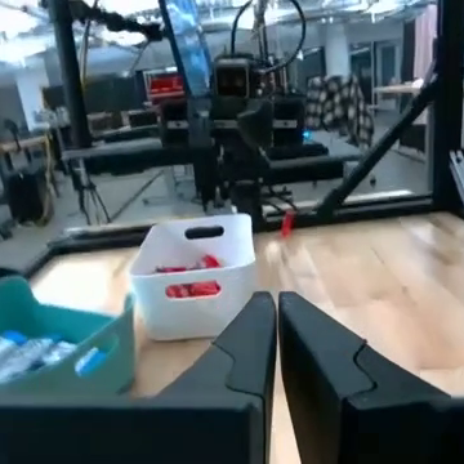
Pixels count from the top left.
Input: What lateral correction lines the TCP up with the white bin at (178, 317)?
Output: 0.073 m left to line up with the white bin at (178, 317).
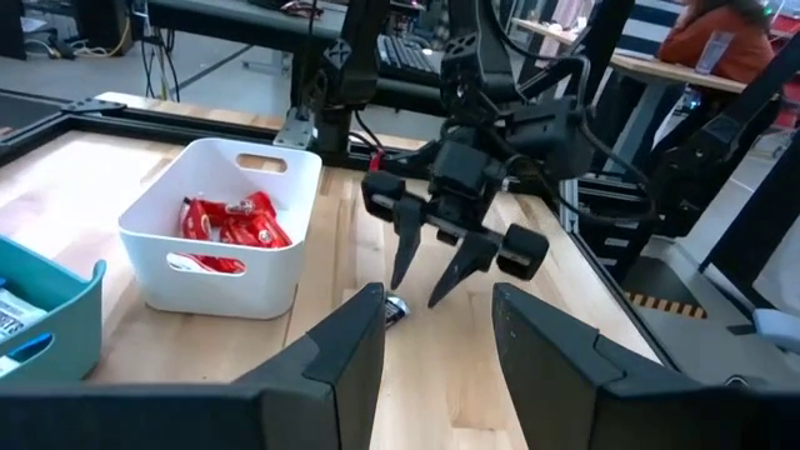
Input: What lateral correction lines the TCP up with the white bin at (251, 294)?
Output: 0.133 m left to line up with the white bin at (251, 294).
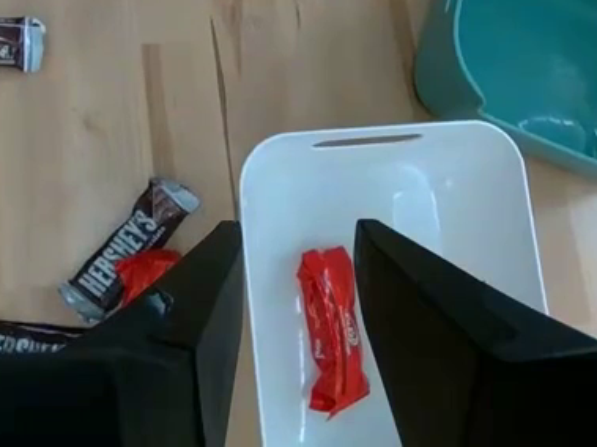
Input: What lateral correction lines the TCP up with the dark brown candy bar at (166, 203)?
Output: 0.064 m left to line up with the dark brown candy bar at (166, 203).
